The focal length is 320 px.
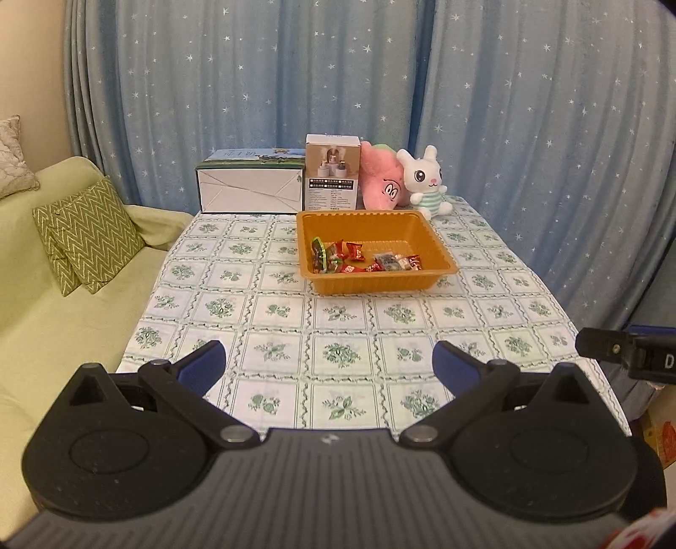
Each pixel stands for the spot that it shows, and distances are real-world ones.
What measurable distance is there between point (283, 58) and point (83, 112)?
1037mm

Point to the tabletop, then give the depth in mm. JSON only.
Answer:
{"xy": [338, 351], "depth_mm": 452}

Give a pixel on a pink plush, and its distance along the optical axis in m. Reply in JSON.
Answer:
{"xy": [380, 182], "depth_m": 0.782}

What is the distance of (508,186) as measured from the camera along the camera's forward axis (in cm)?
95.9

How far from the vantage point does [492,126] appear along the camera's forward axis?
86.9cm

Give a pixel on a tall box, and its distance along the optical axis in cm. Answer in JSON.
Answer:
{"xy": [333, 173], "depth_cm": 75.7}

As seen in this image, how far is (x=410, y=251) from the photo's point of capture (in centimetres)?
66.5

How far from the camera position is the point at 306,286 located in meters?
0.567

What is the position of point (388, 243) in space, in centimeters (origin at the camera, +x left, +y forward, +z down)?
(-13.0, 68.9, -5.4)

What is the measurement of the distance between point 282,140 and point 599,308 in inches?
58.96

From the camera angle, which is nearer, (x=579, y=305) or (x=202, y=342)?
(x=202, y=342)

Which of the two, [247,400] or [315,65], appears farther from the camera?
[315,65]

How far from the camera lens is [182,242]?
2.166 feet

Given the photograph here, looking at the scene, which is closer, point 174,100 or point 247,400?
point 247,400

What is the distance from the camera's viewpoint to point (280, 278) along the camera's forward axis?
1.906 feet

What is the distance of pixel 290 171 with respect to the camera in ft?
2.391

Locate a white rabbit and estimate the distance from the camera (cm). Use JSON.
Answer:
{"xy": [425, 180], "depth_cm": 74.4}

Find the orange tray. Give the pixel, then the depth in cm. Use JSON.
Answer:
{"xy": [444, 258], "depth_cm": 55.7}

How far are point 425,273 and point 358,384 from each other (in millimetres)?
222

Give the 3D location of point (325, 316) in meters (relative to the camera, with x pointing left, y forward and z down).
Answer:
(0.007, 0.510, 0.080)

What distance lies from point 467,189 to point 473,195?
35mm

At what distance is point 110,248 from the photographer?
1.048 m

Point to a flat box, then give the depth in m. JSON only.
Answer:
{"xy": [252, 182], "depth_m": 0.739}
